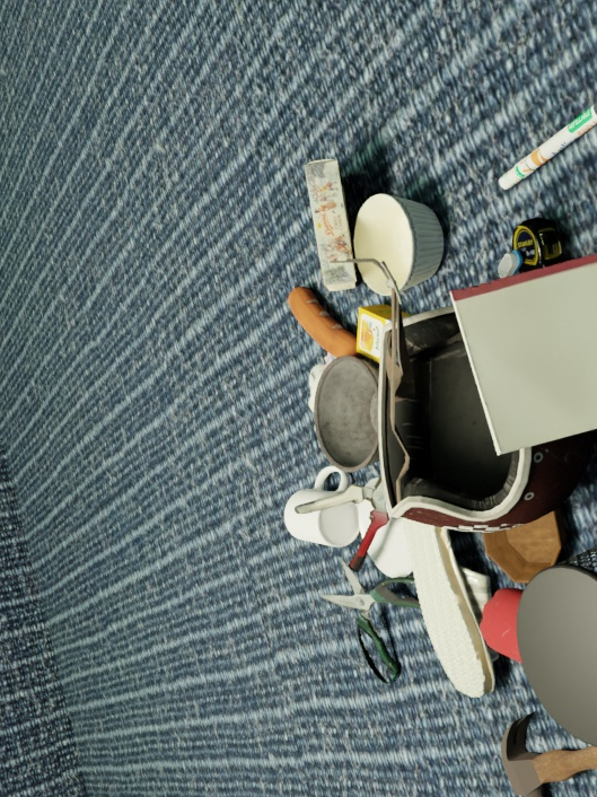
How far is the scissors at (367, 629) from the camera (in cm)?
137.4
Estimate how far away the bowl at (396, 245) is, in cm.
120.0
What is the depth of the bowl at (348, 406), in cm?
130.6
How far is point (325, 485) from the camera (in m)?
1.405
